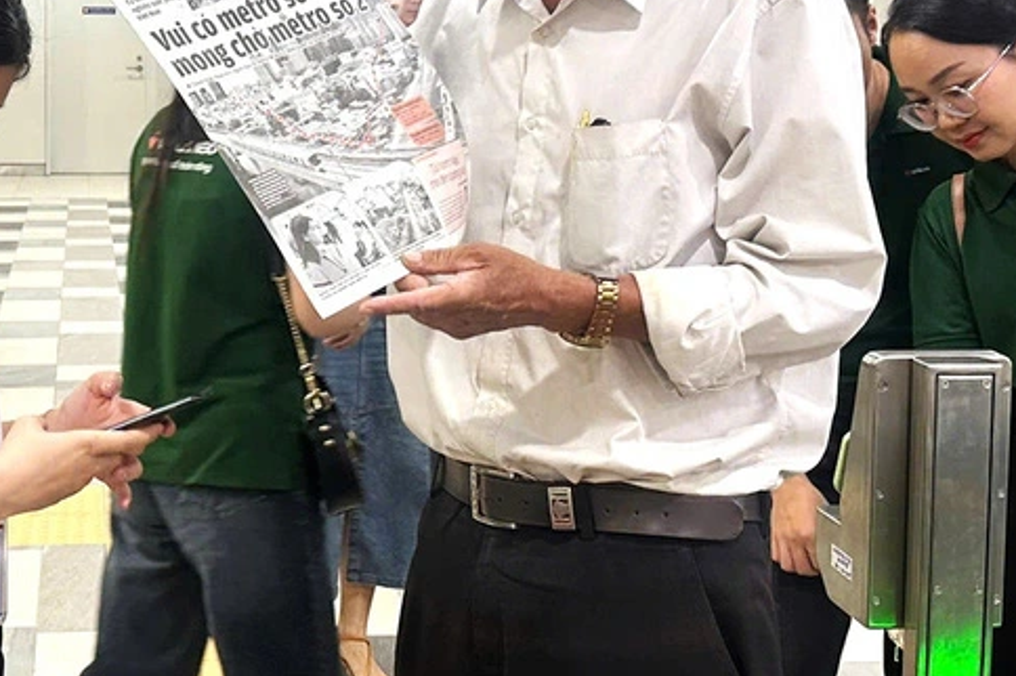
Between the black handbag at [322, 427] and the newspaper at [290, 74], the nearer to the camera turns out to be the newspaper.
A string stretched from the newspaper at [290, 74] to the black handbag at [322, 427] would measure 0.9 m.
